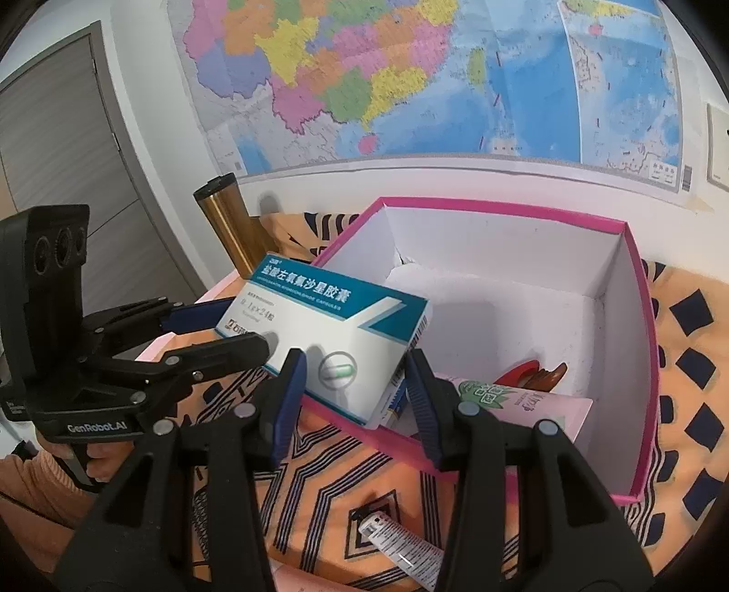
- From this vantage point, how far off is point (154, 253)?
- About 1147 mm
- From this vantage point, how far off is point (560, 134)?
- About 192 mm
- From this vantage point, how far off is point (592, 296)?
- About 231 mm
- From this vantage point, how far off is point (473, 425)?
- About 67 mm
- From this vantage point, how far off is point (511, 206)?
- About 240 mm
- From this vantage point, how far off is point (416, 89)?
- About 258 mm
